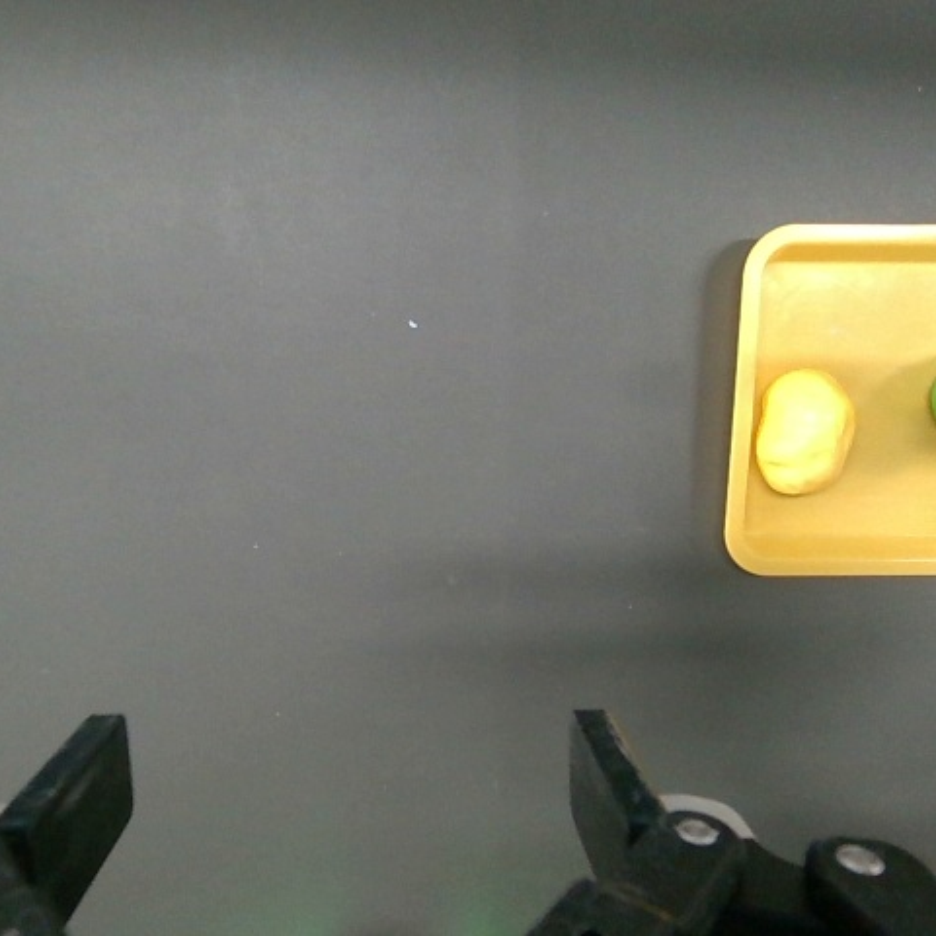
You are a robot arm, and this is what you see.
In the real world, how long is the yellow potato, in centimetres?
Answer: 9.1 centimetres
